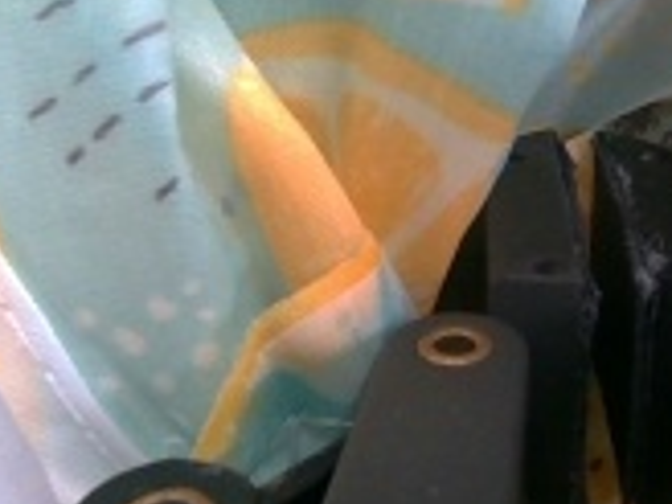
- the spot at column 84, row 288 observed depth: 0.077 m
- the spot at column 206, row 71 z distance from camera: 0.077 m
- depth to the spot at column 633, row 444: 0.078 m
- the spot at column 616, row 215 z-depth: 0.084 m
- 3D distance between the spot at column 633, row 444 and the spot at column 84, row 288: 0.049 m
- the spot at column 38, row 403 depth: 0.081 m
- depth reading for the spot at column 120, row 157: 0.075 m
